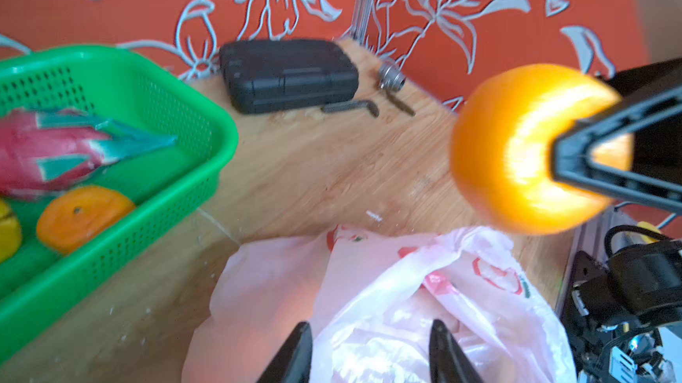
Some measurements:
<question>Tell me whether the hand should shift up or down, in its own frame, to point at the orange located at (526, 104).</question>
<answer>up</answer>
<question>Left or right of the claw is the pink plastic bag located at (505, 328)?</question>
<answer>right</answer>
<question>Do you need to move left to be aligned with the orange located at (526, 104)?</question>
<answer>no</answer>
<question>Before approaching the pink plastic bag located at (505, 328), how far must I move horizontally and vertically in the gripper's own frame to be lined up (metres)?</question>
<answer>0.156 right / 0.183 down</answer>
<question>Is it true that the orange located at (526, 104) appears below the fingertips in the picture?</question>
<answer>no</answer>
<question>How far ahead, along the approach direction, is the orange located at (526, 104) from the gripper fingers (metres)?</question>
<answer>0.046</answer>
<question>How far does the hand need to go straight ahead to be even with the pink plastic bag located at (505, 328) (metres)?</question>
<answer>0.134</answer>
